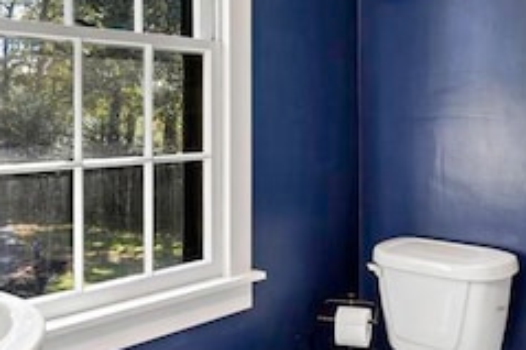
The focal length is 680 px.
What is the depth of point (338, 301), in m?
2.246
